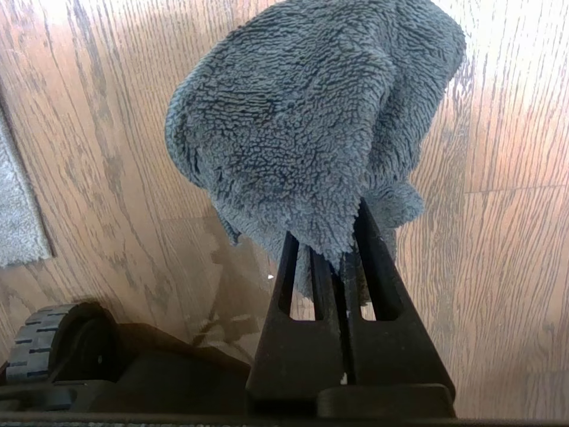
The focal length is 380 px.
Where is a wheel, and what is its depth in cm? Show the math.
Pixel: (66, 340)
Endpoints: (13, 345), (116, 339)
Apparent span = sqrt((116 - 13)^2 + (345 - 339)^2) = 103 px
Real span: about 13.1 cm
Distance = focal length * real span / apparent span = 380 * 13.1 / 103 = 48.3 cm
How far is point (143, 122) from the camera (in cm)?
43.9
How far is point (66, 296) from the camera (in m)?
0.533
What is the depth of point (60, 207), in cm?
48.0
